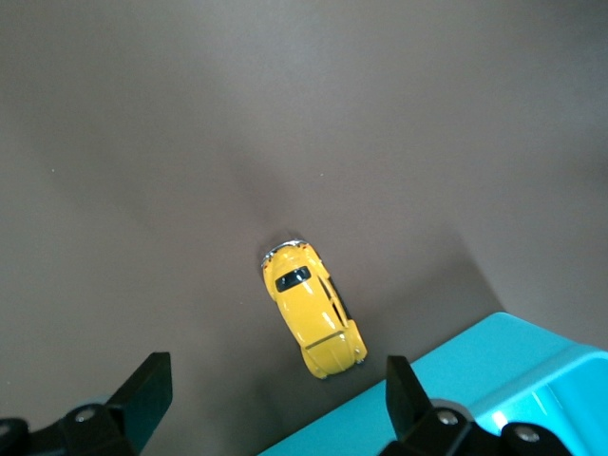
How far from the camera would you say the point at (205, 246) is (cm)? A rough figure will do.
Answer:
29cm.
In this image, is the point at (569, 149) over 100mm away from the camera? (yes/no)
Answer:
Yes.
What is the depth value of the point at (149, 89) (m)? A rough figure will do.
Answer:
0.27m.
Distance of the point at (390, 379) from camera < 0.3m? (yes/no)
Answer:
Yes.
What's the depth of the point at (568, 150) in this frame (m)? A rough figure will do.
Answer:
0.28m.
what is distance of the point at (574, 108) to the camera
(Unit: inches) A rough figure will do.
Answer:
11in.
